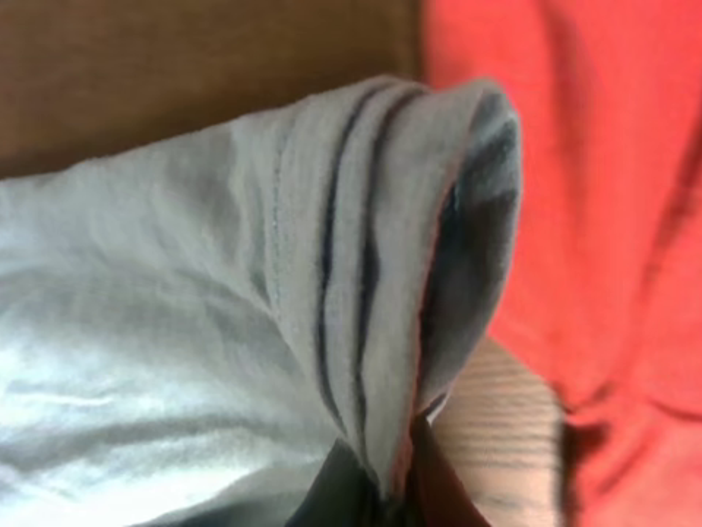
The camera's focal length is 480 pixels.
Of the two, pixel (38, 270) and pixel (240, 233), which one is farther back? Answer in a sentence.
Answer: Of pixel (38, 270) and pixel (240, 233), the one sitting further away is pixel (38, 270).
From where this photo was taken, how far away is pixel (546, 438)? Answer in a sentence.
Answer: From the look of it, pixel (546, 438) is 13.4 centimeters from the camera.
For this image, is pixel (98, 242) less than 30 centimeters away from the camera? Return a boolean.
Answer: True
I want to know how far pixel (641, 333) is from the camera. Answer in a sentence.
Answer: Looking through the camera, pixel (641, 333) is about 12.0 centimeters away.
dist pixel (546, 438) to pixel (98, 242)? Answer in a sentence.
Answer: Measured in 3D, the distance from pixel (546, 438) to pixel (98, 242) is 13.1 centimeters.
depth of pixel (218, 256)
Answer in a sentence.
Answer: From the viewpoint of this photo, pixel (218, 256) is 10.8 centimeters away.
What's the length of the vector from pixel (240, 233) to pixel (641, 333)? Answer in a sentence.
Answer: Pixel (641, 333) lies at a distance from pixel (240, 233) of about 10.5 centimeters.
